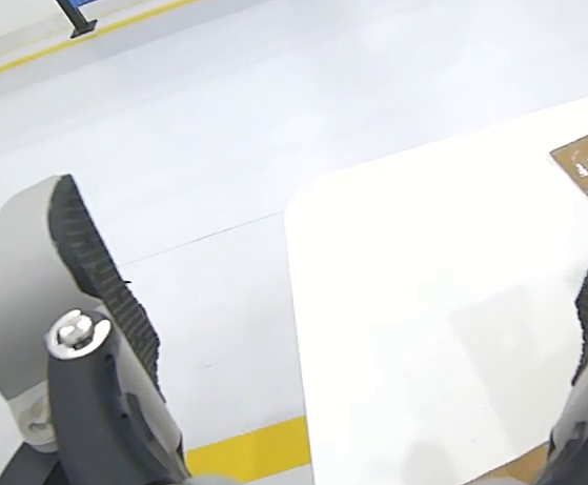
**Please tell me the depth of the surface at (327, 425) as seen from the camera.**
1.2 ft

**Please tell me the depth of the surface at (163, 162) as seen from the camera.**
5.9 ft

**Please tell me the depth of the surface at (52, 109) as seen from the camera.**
7.5 ft

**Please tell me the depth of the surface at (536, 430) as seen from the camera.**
1.0 ft

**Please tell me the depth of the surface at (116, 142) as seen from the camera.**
6.5 ft

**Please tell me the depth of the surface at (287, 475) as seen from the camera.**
3.6 ft

